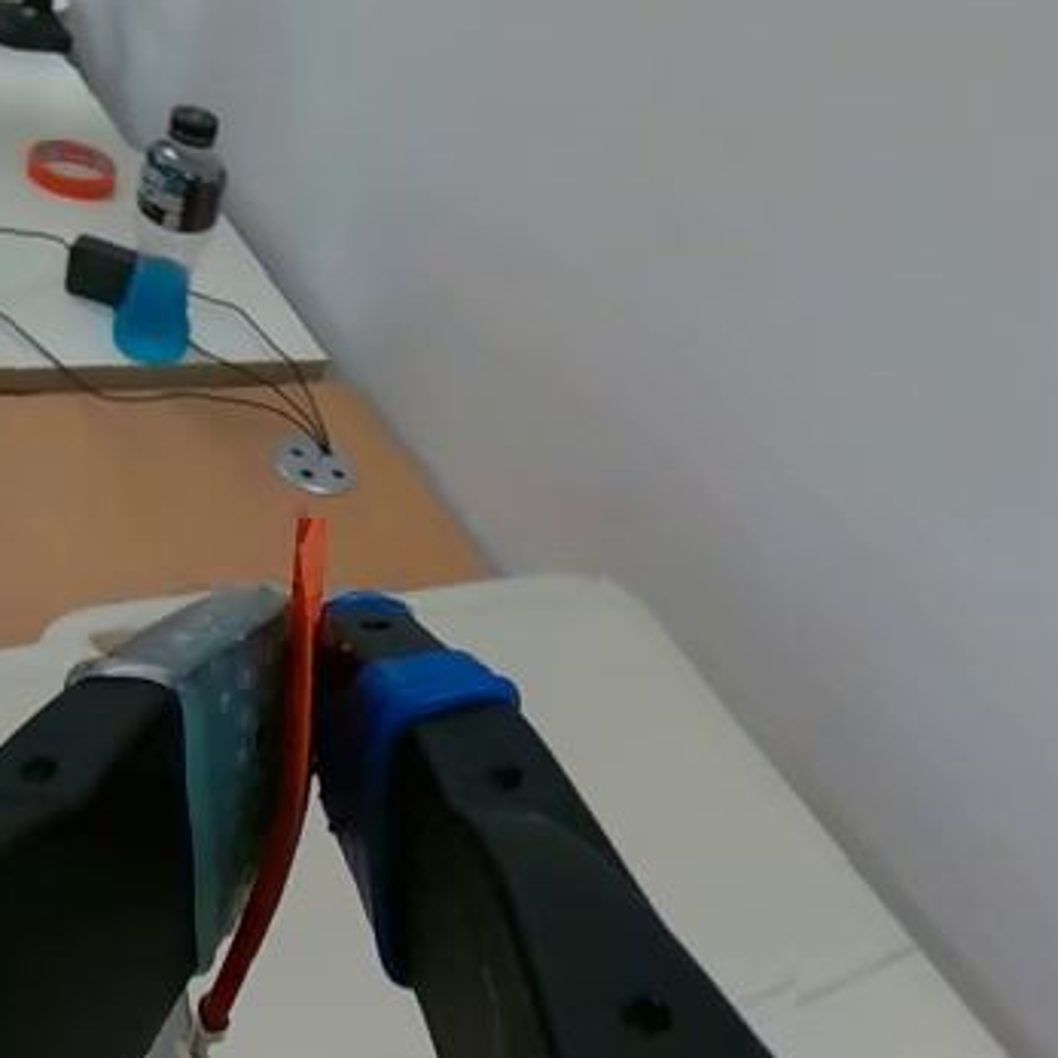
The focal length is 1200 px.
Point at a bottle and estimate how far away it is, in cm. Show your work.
Location: (178, 196)
Opposite edges: (147, 360), (197, 109)
Size in pixels = √((197 − 147)² + (360 − 109)²) = 256 px
Physical size ≈ 22.1 cm
Distance from the camera = focal length × physical size ÷ size in pixels = 1200 × 22.1 ÷ 256 = 103.6 cm
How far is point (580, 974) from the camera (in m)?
0.068
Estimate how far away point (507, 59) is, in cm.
89.1
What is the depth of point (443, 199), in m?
0.982
